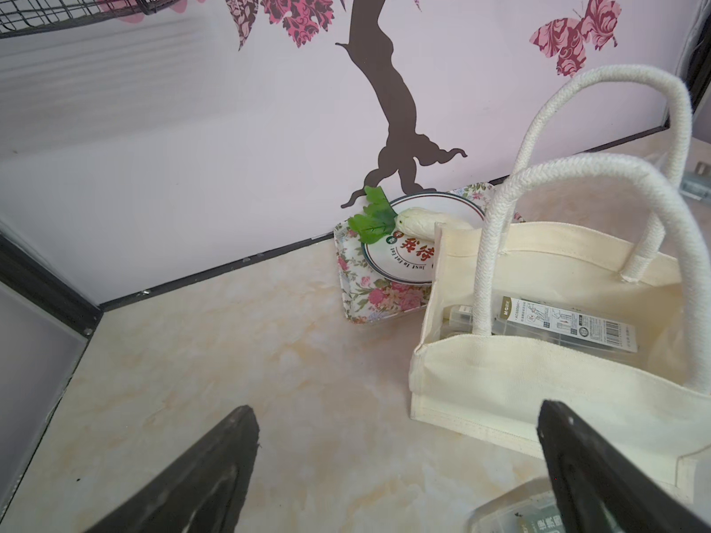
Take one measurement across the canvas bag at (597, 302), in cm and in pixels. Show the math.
Actual size ≈ 19.5 cm
Edges: (409, 381), (708, 257)
Apparent size = √((708 - 409)² + (381 - 257)²) = 324 px
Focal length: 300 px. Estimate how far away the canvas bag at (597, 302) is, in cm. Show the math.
Depth = focal length · actual size / apparent size = 300 · 19.5 / 324 = 18.1 cm
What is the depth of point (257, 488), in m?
0.29
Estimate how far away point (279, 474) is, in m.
0.29
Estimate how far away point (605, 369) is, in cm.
19.1
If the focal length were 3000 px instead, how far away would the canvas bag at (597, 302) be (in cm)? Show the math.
Depth = focal length · actual size / apparent size = 3000 · 19.5 / 324 = 180.6 cm
